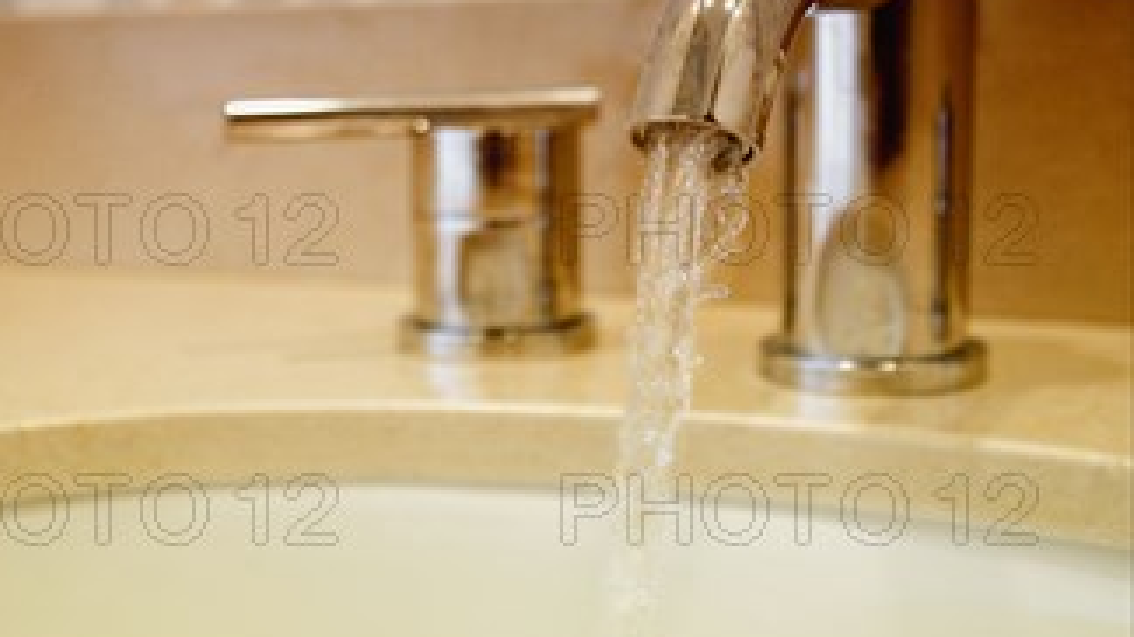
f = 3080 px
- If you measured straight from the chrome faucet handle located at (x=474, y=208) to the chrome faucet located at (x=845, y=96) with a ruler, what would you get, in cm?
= 11.9
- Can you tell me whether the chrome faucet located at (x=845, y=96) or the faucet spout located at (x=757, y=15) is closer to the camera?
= faucet spout
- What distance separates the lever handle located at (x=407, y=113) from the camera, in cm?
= 82.2
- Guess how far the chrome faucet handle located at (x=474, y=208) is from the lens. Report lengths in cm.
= 83.8
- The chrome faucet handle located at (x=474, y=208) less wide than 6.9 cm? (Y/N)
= N.
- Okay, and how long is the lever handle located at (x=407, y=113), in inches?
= 3.9
